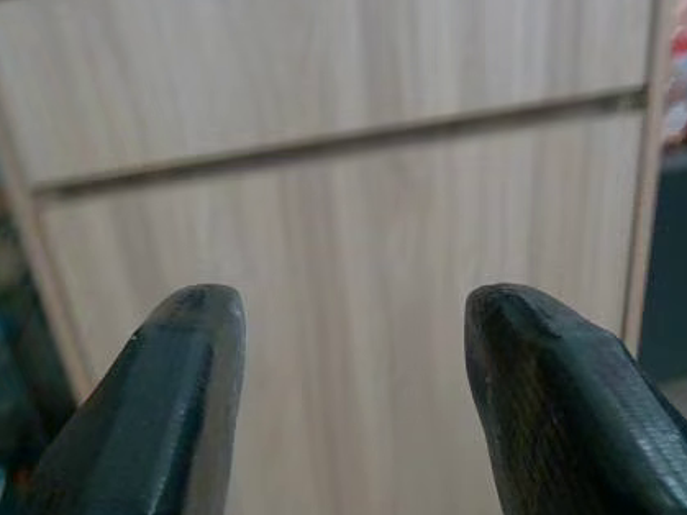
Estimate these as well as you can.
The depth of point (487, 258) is 66.6 centimeters.
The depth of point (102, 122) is 53.5 centimeters.
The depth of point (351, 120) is 58.0 centimeters.
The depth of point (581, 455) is 6.4 centimeters.
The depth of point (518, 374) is 8.0 centimeters.
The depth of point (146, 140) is 55.0 centimeters.
